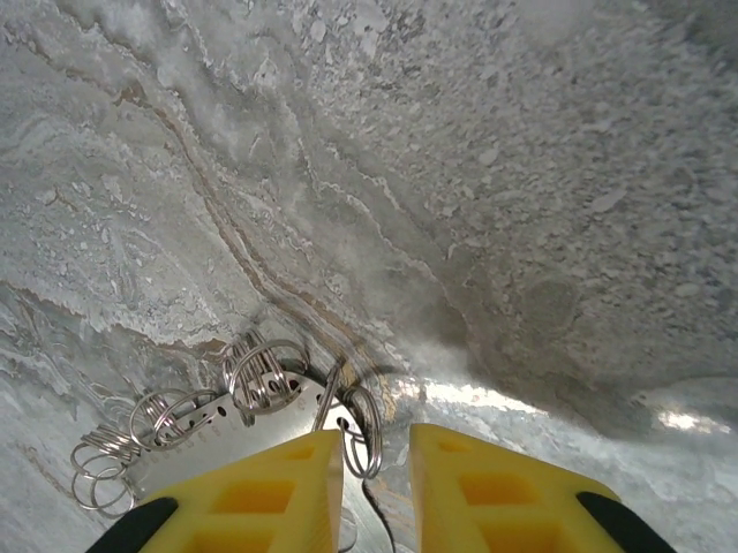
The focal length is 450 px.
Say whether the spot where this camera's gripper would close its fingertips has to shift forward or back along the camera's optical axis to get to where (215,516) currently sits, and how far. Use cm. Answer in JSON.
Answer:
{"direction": "back", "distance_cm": 3.3}

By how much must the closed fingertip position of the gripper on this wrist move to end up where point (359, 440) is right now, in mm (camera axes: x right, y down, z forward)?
(-4, 11, 35)

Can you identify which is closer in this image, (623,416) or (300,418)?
(623,416)

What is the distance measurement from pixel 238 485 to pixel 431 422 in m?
0.057

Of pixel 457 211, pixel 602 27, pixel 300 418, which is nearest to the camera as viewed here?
pixel 602 27

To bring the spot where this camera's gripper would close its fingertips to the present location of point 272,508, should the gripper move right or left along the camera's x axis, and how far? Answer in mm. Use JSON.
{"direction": "left", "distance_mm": 17}

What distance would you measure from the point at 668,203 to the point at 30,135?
19.8 centimetres

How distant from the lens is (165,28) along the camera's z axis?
0.380ft

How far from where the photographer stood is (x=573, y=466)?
9.9 cm

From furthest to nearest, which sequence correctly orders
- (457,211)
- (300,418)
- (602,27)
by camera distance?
(300,418) → (457,211) → (602,27)

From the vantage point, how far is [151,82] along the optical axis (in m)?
0.124

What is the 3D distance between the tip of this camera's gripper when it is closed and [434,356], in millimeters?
26

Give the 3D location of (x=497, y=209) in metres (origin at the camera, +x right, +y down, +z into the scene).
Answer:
(0.025, -0.014, 0.090)

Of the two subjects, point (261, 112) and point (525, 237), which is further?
point (261, 112)

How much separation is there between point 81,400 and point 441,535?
0.211m

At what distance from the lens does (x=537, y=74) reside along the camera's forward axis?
0.079 metres

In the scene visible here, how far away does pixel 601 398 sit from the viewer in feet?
0.300

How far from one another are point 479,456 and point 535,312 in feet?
0.108

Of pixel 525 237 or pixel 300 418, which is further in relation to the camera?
pixel 300 418

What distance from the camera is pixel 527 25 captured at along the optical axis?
7.7 cm

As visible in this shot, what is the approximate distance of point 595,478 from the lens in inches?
3.84

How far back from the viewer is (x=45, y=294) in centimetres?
19.4

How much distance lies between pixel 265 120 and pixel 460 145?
0.163 feet

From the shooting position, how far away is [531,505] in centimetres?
6.4

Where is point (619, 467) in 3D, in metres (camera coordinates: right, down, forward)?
(0.053, 0.040, 0.094)

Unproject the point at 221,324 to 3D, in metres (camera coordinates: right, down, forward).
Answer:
(-0.047, 0.015, 0.142)

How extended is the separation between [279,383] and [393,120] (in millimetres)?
85
